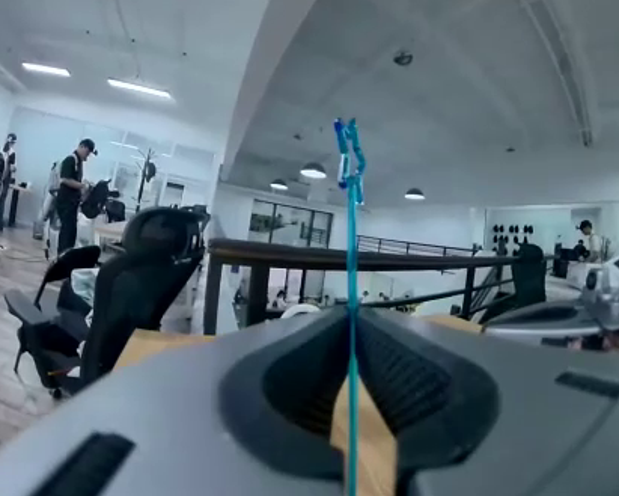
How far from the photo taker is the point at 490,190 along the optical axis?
164.48 inches

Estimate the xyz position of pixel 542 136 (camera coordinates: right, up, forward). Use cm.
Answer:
(466.8, 204.0, 271.9)

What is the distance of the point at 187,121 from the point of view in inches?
159.71

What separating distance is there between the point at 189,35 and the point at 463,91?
14.057 ft

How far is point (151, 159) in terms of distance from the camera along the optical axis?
272.2cm

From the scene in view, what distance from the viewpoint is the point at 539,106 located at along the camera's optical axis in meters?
2.04

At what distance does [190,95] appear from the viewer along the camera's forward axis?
3832 millimetres

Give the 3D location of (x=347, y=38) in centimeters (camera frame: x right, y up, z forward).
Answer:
(36.7, 256.3, 203.6)

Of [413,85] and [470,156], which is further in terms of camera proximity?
[470,156]

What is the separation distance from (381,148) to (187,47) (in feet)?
14.73

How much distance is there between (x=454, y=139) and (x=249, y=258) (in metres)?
5.01

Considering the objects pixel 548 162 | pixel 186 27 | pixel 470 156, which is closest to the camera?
pixel 186 27

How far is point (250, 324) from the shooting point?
0.79 metres

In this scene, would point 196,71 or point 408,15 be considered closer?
point 408,15

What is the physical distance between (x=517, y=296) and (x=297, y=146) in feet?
17.79

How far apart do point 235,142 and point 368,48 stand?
2.30 metres

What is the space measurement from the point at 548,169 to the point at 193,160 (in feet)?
24.88

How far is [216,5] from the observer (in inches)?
69.81

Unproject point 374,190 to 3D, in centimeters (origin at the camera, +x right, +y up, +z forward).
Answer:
(189.1, 166.2, 633.1)

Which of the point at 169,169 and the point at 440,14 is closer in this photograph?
the point at 440,14

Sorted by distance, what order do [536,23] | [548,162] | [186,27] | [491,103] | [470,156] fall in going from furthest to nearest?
[470,156] → [548,162] → [491,103] → [186,27] → [536,23]

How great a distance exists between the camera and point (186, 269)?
831 mm

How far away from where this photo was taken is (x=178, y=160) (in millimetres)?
4093
